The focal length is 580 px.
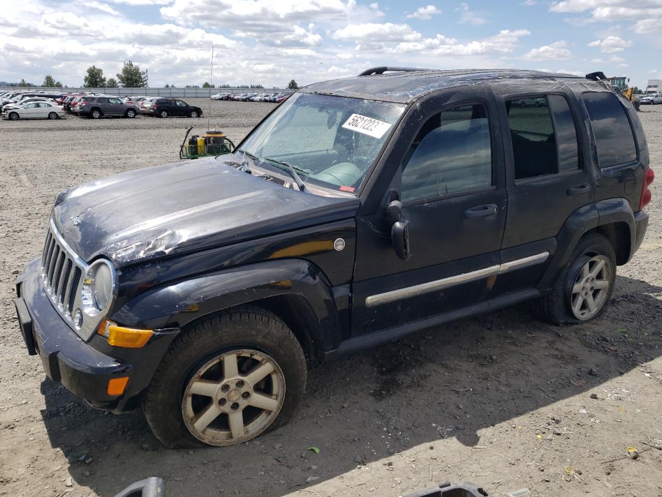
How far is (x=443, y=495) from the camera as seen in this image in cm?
218

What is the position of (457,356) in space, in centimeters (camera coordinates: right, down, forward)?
(98, 83, 447)

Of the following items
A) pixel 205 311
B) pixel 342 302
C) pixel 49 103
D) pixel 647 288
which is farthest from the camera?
pixel 49 103

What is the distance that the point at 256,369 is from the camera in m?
3.22

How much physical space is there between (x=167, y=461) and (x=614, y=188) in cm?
395

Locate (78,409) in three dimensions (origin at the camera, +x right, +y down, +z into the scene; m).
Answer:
(-1.60, 1.02, 3.69)

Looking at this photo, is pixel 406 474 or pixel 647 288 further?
pixel 647 288

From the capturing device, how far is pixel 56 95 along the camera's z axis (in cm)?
4910

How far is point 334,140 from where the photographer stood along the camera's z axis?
392 cm

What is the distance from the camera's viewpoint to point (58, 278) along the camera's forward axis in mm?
3450

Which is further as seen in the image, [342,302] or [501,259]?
[501,259]

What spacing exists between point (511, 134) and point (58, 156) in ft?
48.7

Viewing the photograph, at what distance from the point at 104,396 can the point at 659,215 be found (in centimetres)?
850

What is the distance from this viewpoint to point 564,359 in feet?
14.5

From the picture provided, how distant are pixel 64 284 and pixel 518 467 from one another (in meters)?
2.77

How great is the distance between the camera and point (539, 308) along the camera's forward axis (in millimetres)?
4846

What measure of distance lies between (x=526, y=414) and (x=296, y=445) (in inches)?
58.9

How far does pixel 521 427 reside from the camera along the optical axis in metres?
3.58

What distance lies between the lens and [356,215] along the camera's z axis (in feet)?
11.1

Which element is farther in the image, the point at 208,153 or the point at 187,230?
the point at 208,153

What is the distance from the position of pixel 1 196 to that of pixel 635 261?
32.4 ft

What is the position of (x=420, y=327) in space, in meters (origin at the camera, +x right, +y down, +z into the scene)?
(0.60, 0.53, 3.85)

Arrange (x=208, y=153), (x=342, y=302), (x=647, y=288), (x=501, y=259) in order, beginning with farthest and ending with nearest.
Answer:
(x=208, y=153), (x=647, y=288), (x=501, y=259), (x=342, y=302)
